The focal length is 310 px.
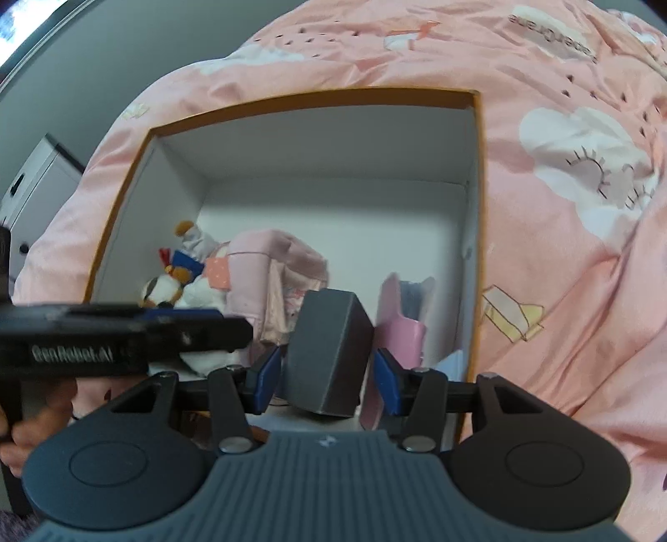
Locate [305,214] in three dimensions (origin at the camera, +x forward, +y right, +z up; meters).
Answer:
(0.296, -0.023, 0.064)

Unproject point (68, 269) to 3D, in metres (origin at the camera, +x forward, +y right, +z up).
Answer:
(0.237, -0.265, 0.011)

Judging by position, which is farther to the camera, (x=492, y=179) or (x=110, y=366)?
(x=492, y=179)

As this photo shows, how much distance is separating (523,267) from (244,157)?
0.28 m

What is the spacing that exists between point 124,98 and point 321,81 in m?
1.15

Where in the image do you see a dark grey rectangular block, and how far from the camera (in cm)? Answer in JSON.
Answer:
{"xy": [329, 350], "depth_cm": 17.8}

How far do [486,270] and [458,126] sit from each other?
4.50 inches

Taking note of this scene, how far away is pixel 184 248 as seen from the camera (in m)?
0.28

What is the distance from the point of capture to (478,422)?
0.227ft

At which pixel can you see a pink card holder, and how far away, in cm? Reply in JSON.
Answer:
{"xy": [399, 329], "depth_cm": 17.7}

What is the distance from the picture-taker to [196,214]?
0.34 meters

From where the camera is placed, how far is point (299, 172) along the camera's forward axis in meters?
0.30

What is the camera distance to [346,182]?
293mm

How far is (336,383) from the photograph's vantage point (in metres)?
0.17

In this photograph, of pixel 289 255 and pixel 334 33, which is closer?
pixel 289 255

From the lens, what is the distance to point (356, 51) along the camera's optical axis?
37.7 centimetres

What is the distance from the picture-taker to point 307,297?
19.7 centimetres

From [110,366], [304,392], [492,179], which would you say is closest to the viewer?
[110,366]

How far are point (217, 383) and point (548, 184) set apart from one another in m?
0.30
